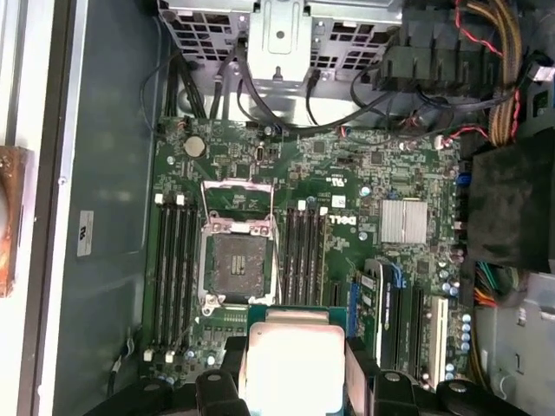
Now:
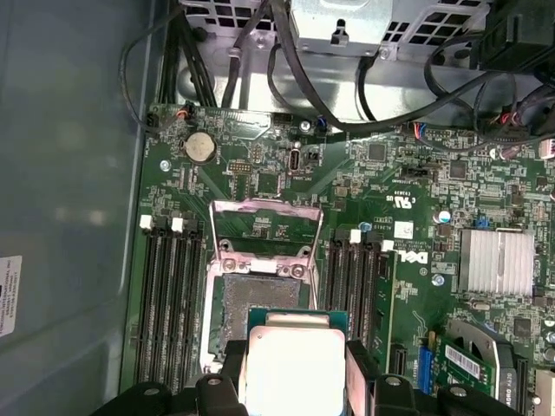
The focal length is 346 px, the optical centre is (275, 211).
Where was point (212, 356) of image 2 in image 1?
[206, 291]
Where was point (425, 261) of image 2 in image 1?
[354, 223]
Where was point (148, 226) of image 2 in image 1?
[160, 201]
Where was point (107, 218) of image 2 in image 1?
[132, 197]
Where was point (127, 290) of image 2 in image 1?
[146, 247]
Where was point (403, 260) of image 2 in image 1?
[338, 222]
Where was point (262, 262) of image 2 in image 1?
[239, 225]
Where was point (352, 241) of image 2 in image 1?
[300, 208]
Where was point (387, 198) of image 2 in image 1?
[326, 179]
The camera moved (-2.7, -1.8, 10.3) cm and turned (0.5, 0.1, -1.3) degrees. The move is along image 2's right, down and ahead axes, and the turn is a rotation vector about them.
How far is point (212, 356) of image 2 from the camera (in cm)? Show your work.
Same point in image 1: (206, 291)
Lens distortion: small
With the camera's turn undone = (206, 291) rotated by (-0.5, -0.1, 1.3) degrees = (203, 293)
Parallax in y = 293 − 356 = -63 px
Pixels from centre = 293 − 211 = 82 px
Depth = (focal length × move down − pixels from centre × move ahead) ÷ parallax = (346 × (-1.8) − 82 × 10.3) ÷ (-63) = (-622.8 − 844.6) ÷ (-63) = -1467.4 ÷ (-63) = 23.3 cm
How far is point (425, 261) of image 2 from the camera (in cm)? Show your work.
Same point in image 1: (354, 223)
Lens distortion: small
With the camera's turn undone = (354, 223) rotated by (-0.5, -0.1, 1.3) degrees = (353, 228)
Parallax in x = 353 − 425 = -72 px
Pixels from centre = 353 − 275 = 78 px
Depth = (focal length × move right − pixels from centre × move ahead) ÷ parallax = (346 × (-2.7) − 78 × 10.3) ÷ (-72) = (-934.2 − 803.4) ÷ (-72) = -1737.6 ÷ (-72) = 24.1 cm
